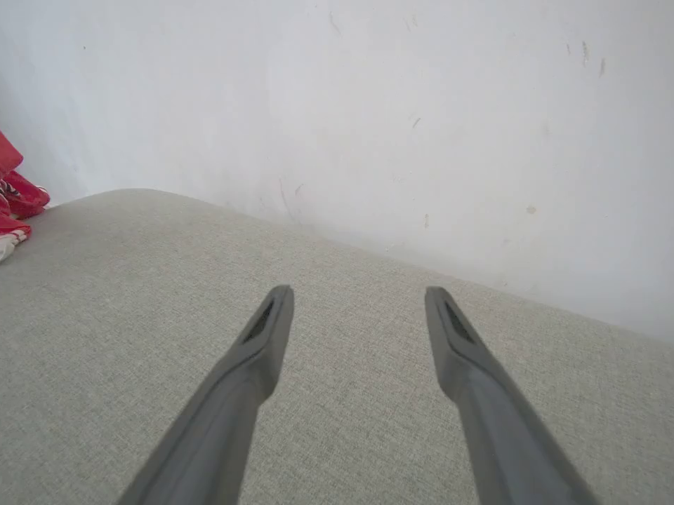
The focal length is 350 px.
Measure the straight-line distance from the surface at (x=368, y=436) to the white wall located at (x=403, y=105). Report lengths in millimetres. 365mm
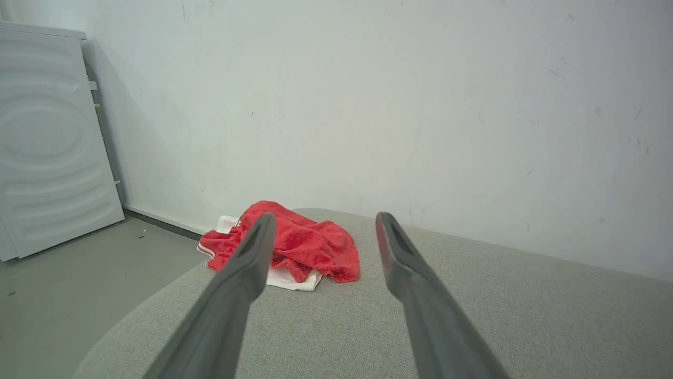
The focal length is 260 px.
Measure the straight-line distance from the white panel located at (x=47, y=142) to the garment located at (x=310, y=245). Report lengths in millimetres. 1270mm
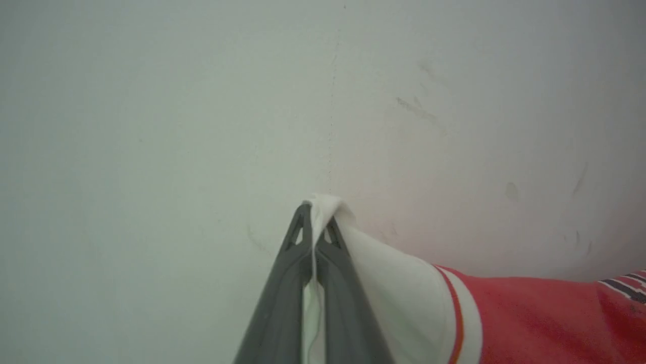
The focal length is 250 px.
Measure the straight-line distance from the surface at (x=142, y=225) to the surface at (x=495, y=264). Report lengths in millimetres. 269mm
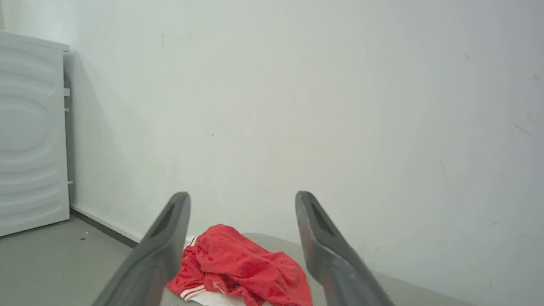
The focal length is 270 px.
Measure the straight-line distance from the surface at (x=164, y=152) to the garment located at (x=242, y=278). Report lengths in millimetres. 735mm
